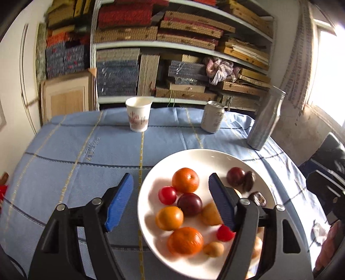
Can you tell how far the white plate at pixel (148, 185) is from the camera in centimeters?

About 20.1 cm.

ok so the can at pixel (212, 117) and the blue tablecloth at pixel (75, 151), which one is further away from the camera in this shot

My answer is the can.

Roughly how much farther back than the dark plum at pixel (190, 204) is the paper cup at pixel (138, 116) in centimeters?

Around 16.3 cm deeper.

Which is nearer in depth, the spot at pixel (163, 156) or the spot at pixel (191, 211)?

the spot at pixel (191, 211)

